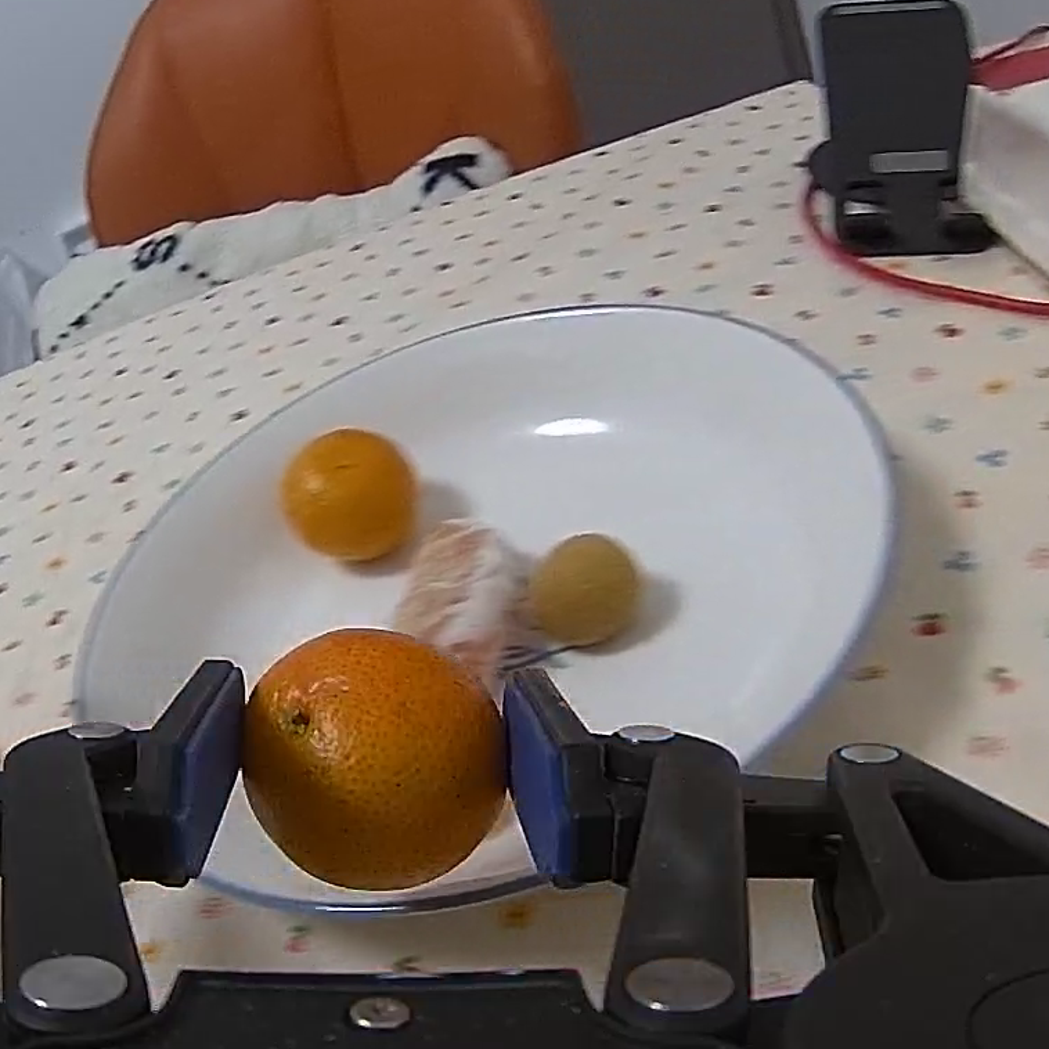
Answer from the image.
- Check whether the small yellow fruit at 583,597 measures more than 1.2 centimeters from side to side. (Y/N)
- Y
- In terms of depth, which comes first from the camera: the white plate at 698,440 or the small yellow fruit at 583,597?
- Should be the small yellow fruit.
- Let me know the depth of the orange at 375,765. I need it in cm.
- Estimated at 12 centimeters.
